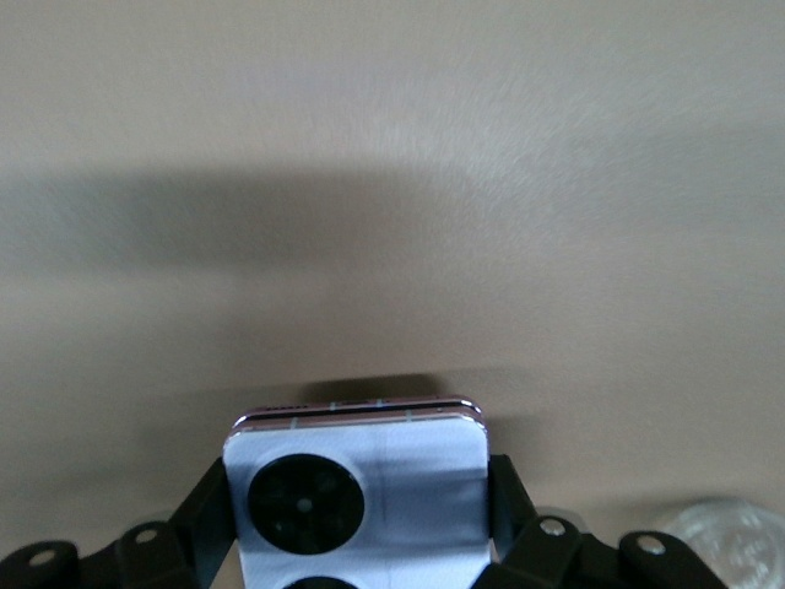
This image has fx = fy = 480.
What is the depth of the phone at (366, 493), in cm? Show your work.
Physical size ≈ 7.0 cm
Opposite edges: (232, 497), (487, 491)
Apparent size = √((487 − 232)² + (497 − 491)²) = 255 px
Depth = focal length × physical size ÷ apparent size = 480 × 7.0 ÷ 255 = 13.2 cm
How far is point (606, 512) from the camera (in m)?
0.175
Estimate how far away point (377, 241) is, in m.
0.151
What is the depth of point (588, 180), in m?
0.150
